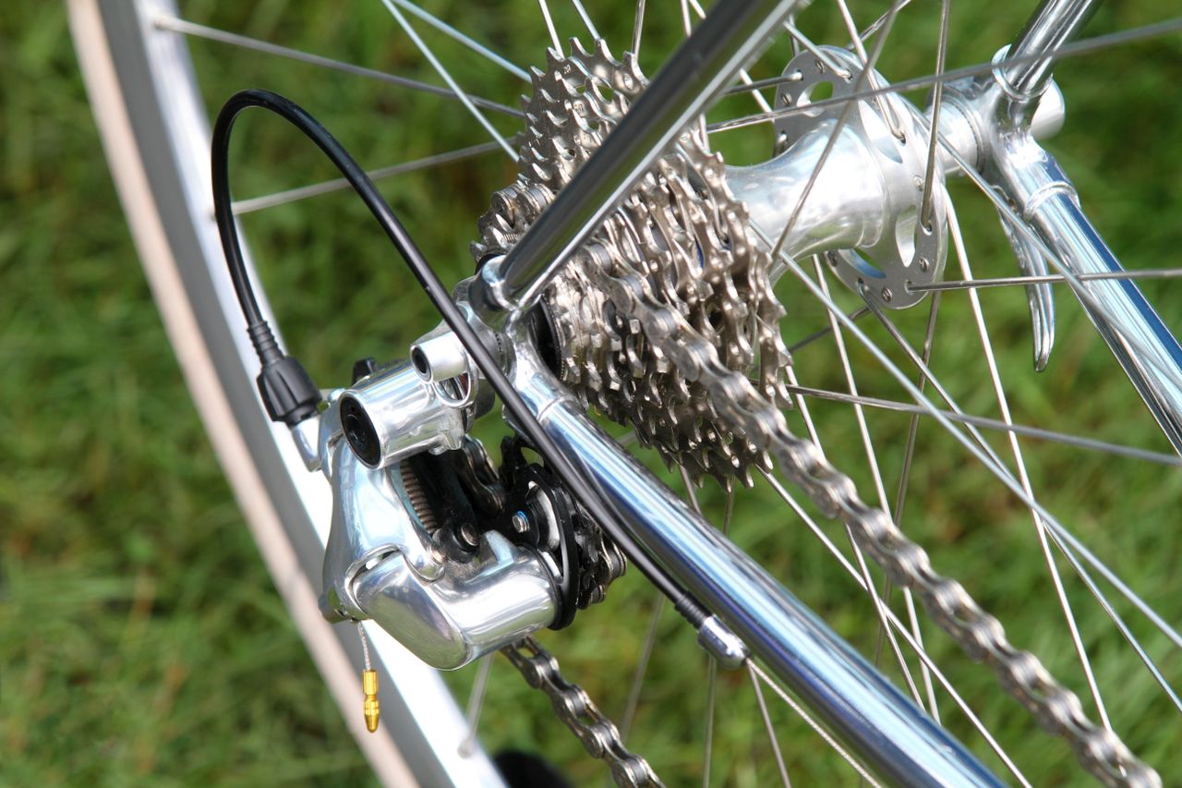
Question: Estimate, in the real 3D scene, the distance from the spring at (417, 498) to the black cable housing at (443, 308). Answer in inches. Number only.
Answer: 2.7

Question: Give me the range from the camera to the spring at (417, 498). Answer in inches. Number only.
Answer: 20.8

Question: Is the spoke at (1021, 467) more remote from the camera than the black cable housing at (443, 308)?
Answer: yes

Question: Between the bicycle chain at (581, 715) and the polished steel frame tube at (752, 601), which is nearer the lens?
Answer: polished steel frame tube

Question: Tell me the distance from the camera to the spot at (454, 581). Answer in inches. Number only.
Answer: 19.9

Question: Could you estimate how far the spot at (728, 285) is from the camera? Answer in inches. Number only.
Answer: 18.7

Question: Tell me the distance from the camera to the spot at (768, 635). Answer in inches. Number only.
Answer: 18.1

